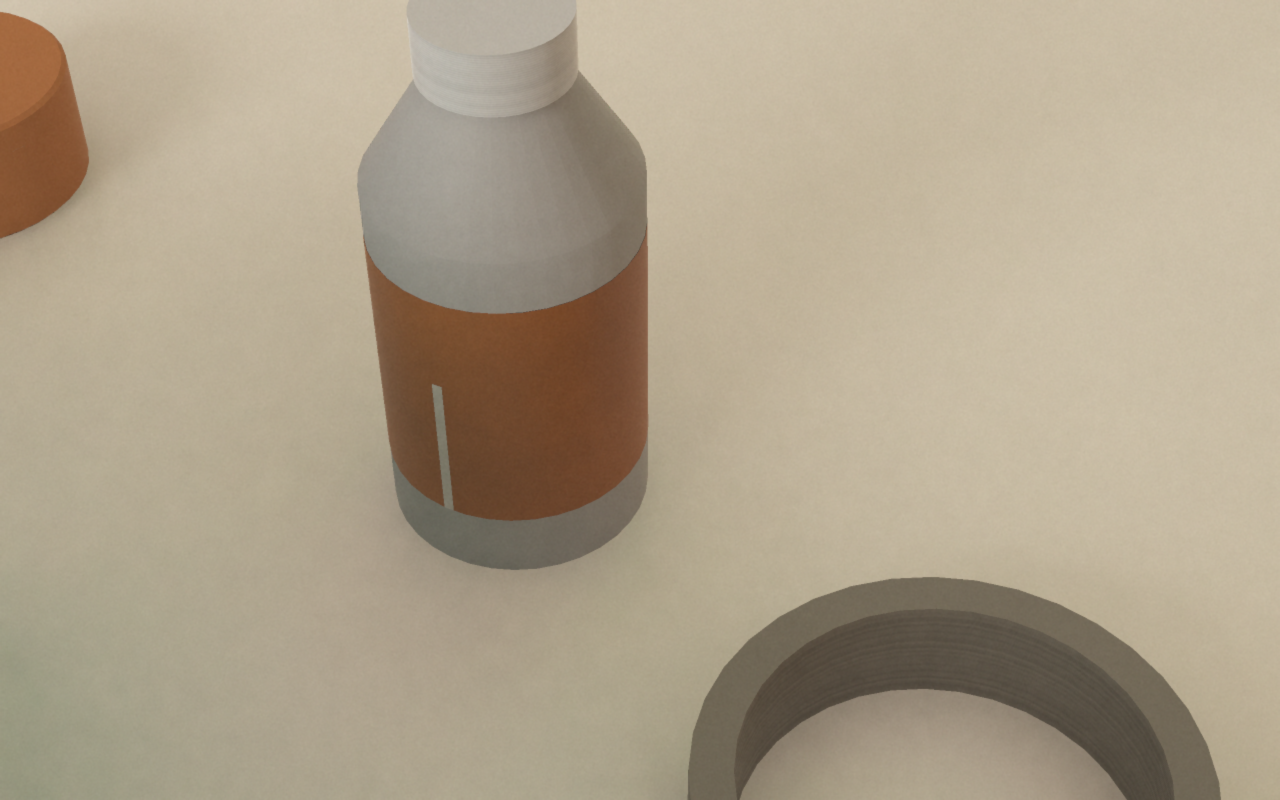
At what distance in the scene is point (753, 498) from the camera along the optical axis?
1.424 feet

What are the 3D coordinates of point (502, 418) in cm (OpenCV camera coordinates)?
(-2.6, 0.4, 38.9)

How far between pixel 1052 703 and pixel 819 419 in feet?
0.305

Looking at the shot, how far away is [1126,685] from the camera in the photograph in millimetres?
367

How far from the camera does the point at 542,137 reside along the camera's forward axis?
14.18 inches

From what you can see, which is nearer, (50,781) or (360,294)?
(50,781)

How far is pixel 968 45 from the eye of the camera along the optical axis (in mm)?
558

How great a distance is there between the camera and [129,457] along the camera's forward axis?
0.444 m

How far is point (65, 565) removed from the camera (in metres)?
0.421

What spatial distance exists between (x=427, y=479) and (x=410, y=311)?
45 mm

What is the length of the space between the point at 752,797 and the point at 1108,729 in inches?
2.64

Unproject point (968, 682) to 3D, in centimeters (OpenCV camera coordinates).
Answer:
(6.4, 5.5, 39.3)

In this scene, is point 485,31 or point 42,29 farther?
point 42,29

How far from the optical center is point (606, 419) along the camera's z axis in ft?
1.314

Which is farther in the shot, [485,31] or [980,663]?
[980,663]

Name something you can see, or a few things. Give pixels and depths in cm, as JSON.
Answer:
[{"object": "bottle", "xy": [509, 288], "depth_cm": 36.7}]

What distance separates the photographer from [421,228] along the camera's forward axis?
1.197 ft

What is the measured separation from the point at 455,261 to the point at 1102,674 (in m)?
0.139
